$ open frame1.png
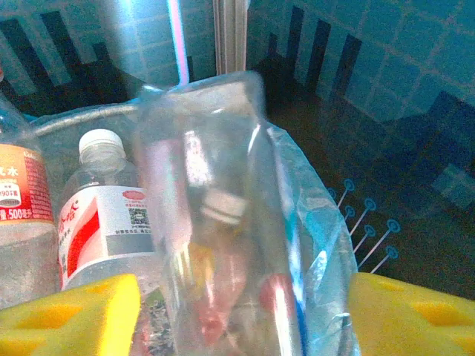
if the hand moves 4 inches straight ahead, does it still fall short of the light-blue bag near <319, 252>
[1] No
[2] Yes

1

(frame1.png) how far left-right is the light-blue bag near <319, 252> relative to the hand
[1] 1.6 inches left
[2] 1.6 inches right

2

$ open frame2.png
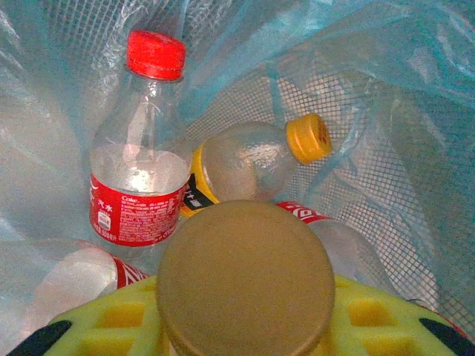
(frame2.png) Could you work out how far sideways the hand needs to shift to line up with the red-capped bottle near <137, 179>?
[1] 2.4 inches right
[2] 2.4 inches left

2

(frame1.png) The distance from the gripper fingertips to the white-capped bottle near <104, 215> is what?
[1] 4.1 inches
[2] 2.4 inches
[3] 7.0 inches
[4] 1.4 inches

1

